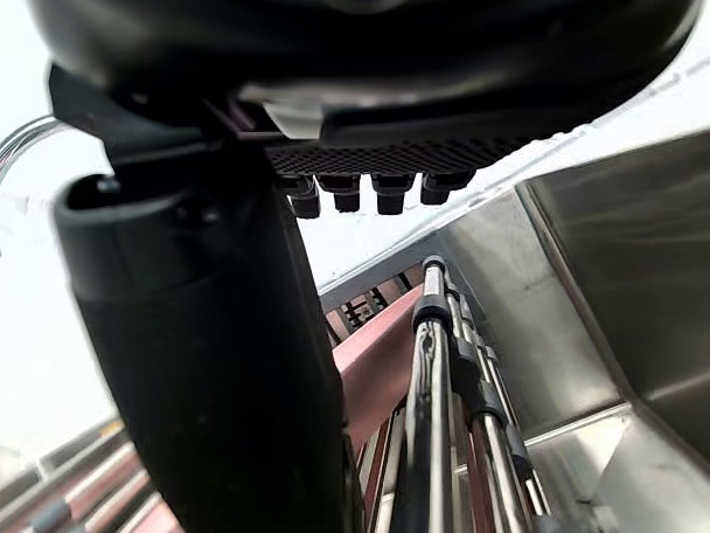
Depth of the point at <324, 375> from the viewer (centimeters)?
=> Looks like 6.2 cm.
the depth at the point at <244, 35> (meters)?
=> About 0.042 m.
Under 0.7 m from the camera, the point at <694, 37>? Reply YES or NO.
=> YES
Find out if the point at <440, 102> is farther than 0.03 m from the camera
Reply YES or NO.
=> YES
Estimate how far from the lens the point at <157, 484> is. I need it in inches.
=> Roughly 2.0 in.
